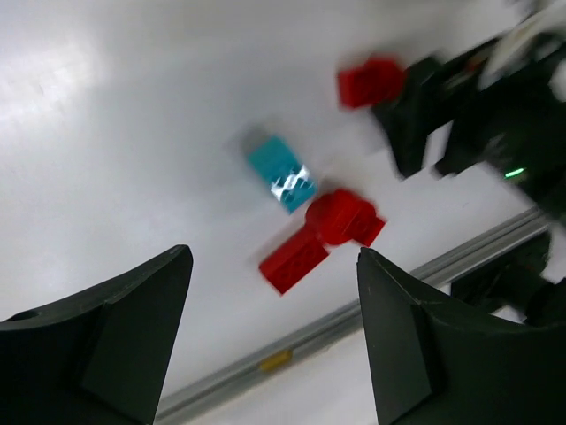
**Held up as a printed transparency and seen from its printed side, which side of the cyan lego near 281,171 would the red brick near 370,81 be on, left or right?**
Right.

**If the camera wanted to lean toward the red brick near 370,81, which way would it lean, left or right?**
Right.

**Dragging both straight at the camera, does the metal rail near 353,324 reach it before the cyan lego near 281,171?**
No.

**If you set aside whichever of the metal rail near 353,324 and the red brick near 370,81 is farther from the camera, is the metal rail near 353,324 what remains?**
No.

